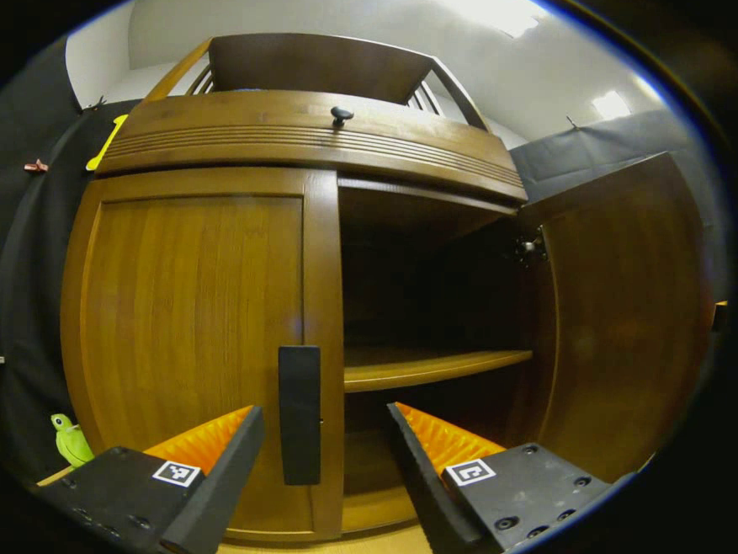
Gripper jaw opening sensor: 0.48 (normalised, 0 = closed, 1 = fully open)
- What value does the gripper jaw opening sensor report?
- 0.48 (normalised)
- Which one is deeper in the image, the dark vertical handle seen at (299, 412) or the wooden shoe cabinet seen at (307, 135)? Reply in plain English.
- Between the wooden shoe cabinet seen at (307, 135) and the dark vertical handle seen at (299, 412), the object deeper in the scene is the wooden shoe cabinet.
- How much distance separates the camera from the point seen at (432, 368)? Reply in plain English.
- The picture puts the point seen at (432, 368) at a depth of 28.6 cm.
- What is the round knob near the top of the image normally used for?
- It is normally used for pulling open a drawer.
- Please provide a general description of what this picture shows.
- The picture shows a brown wooden cabinet with its right door open and its left door closed, viewed between the two fingers of a gripper.
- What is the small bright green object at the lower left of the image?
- It appears to be a toy animal.
